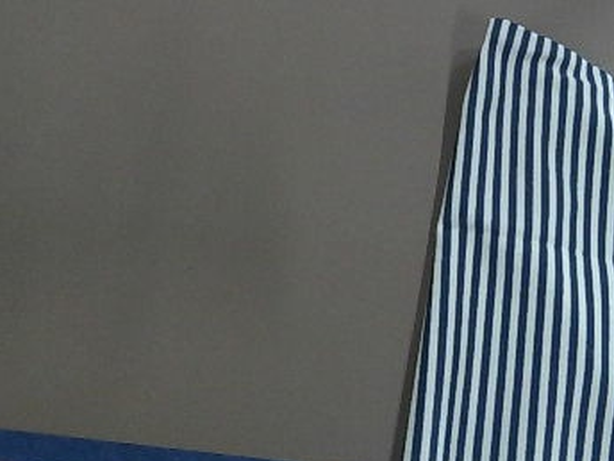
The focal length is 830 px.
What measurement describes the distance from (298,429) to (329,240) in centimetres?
6.8

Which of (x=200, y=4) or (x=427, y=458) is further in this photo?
(x=200, y=4)

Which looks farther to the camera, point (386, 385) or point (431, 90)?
point (431, 90)

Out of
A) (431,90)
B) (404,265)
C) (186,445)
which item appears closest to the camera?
(186,445)

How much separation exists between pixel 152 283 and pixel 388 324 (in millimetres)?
85

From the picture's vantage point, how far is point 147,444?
291 millimetres

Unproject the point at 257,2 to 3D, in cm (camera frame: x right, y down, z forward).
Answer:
(-2.0, -9.3, 33.6)

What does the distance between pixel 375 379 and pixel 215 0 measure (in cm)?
16.2

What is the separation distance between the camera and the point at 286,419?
0.968 ft

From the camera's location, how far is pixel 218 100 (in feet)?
1.061

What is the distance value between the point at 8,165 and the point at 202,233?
0.241 feet

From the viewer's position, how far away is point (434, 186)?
32.1cm

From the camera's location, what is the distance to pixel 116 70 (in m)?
0.324

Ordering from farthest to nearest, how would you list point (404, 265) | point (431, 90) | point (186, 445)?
point (431, 90)
point (404, 265)
point (186, 445)

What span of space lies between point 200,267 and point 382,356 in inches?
2.87

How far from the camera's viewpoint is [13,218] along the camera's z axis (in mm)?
307

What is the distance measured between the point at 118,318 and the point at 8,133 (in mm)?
81

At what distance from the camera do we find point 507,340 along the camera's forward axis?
0.998ft

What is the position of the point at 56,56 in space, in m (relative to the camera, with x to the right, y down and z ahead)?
(-0.095, -0.066, 0.323)

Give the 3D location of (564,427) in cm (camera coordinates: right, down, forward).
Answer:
(9.2, 7.1, 29.6)

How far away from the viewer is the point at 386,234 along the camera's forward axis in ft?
1.030

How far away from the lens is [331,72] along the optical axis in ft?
1.082
